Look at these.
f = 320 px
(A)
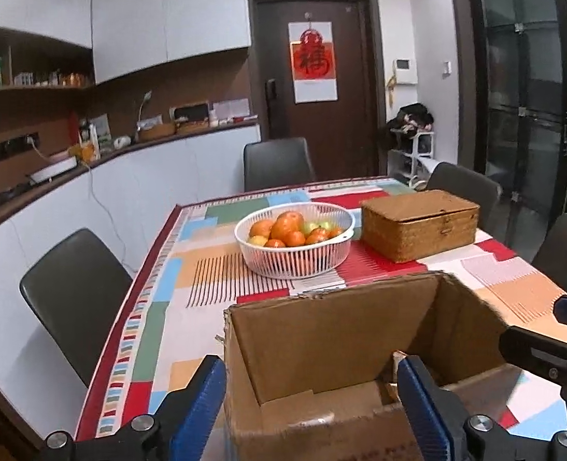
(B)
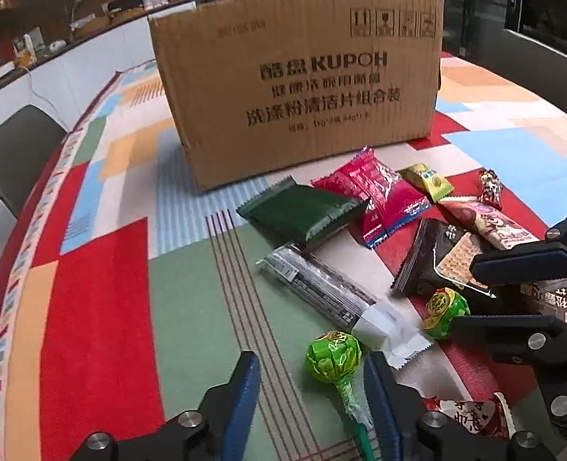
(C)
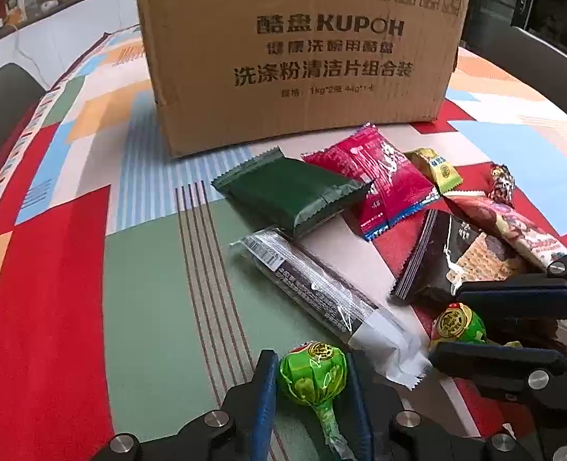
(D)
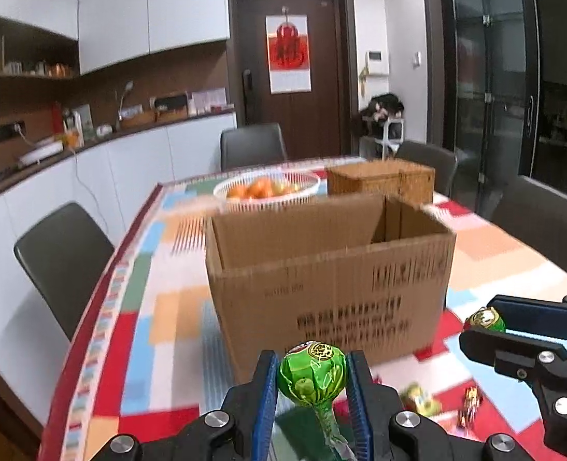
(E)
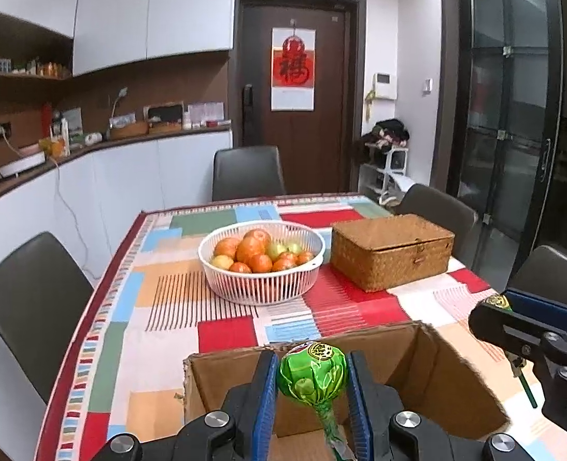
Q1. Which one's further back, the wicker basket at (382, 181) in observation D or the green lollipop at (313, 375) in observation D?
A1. The wicker basket.

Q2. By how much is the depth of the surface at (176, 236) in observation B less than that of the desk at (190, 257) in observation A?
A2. 20.8 inches.

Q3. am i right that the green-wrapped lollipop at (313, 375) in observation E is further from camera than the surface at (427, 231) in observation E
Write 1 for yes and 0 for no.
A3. 0

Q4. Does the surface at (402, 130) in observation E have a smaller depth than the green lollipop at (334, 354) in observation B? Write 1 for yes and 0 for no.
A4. 0

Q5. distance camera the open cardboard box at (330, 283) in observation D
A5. Approximately 10.4 inches.

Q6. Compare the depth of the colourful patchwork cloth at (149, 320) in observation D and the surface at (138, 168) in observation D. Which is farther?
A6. The surface at (138, 168) in observation D.

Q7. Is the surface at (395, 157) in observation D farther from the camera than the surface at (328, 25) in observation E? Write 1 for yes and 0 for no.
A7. 0

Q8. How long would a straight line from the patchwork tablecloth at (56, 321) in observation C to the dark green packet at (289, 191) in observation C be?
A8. Approximately 5.9 inches.

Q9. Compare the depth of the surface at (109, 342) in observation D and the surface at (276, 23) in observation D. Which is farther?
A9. The surface at (276, 23) in observation D.

